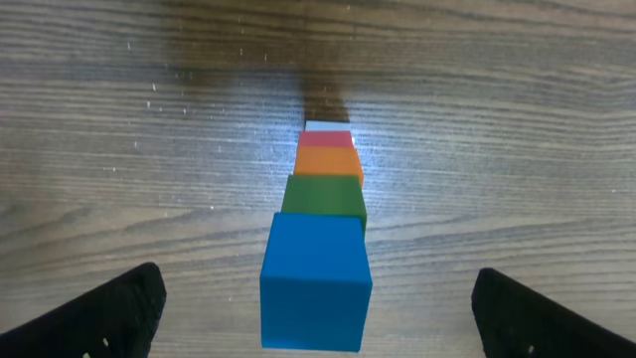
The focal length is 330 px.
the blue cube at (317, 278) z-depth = 0.086m
